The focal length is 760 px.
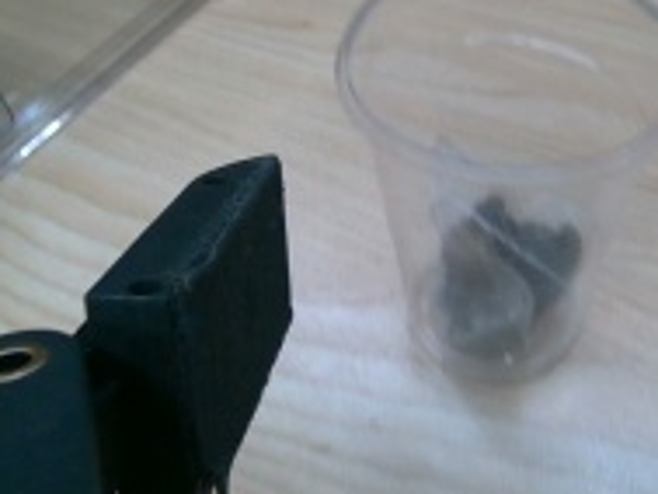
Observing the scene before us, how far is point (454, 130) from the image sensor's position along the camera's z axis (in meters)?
0.186

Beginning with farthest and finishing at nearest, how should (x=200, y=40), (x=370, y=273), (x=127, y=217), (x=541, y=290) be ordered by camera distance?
(x=200, y=40), (x=127, y=217), (x=370, y=273), (x=541, y=290)

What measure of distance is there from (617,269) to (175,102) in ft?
0.560

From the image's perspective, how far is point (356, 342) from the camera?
218 mm

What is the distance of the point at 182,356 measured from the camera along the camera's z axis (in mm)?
76

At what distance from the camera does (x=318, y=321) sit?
0.224 meters

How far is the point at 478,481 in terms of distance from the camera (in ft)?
0.619

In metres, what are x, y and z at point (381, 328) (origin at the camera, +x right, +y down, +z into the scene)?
(0.016, 0.023, 0.219)

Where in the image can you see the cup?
(513,161)

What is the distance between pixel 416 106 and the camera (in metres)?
0.176

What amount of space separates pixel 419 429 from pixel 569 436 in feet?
0.127

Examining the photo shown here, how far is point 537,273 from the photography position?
0.158 meters

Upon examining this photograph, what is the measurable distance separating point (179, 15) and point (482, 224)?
214 mm

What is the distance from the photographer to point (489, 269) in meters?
0.159

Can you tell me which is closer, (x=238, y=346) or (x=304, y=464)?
(x=238, y=346)

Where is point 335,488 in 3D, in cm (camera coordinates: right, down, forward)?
(0.3, 5.9, 19.3)

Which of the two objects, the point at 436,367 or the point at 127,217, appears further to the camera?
the point at 127,217
